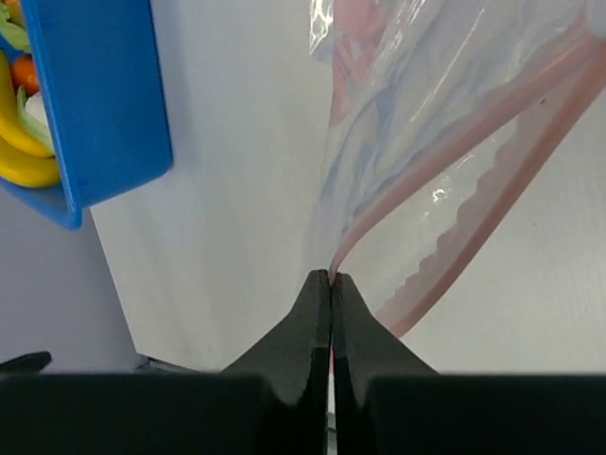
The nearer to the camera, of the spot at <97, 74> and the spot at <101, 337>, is the spot at <97, 74>.
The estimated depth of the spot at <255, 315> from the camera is 55.1 centimeters.
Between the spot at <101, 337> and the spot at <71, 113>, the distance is 52.9 centimeters.
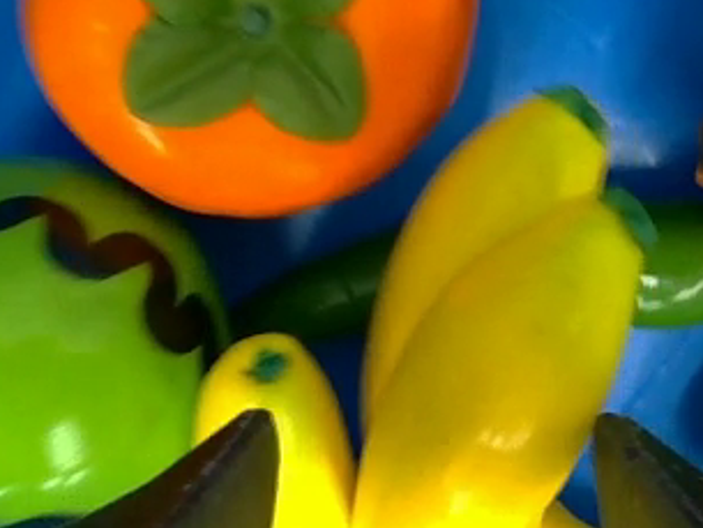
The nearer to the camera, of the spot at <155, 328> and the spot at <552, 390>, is the spot at <552, 390>.
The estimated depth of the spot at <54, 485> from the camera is 17.6 centimeters.
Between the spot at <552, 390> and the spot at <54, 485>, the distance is 9.9 centimeters.
